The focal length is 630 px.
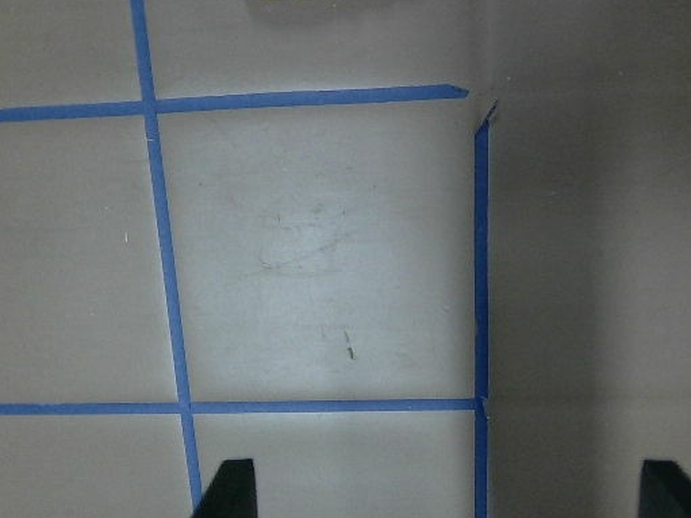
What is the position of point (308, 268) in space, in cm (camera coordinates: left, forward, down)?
(2.8, 48.4, 0.7)

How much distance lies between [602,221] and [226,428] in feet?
1.112

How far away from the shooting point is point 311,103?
1.498ft

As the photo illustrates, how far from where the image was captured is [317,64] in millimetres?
450

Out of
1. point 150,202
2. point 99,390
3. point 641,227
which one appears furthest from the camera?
point 99,390

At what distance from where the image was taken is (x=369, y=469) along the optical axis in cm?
51.5

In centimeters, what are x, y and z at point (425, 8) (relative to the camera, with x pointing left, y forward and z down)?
(-5.5, 43.3, -17.2)

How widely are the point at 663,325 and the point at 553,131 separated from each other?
170mm

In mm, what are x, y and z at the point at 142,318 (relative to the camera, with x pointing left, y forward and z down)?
(161, 508, 48)

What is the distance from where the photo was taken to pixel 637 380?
0.473 metres

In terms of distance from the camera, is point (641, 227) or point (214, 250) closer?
point (641, 227)

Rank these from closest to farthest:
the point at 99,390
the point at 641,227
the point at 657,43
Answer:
the point at 657,43 < the point at 641,227 < the point at 99,390

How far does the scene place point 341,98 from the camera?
1.488 ft

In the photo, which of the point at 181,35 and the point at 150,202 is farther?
the point at 150,202

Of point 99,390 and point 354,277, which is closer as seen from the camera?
point 354,277

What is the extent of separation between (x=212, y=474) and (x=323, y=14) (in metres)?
0.375

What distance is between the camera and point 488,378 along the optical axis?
1.595ft

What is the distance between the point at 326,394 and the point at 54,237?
245mm

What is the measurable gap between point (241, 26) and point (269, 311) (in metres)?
0.210

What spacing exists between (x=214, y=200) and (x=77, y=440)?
0.791 feet

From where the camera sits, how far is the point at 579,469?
49.5 centimetres

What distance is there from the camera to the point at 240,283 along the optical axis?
0.493 m

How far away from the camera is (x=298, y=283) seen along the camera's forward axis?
487mm
